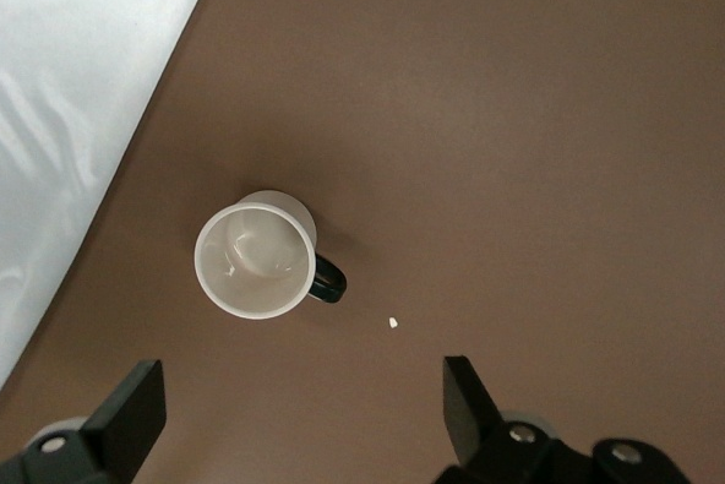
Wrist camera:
Query: Tell me if the small white crumb at (393, 322) is further right than the fingers. Format: JSON
Result: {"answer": true}
Query: What's the remaining forward stroke to the small white crumb at (393, 322) in metres? Format: JSON
Result: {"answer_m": 0.291}
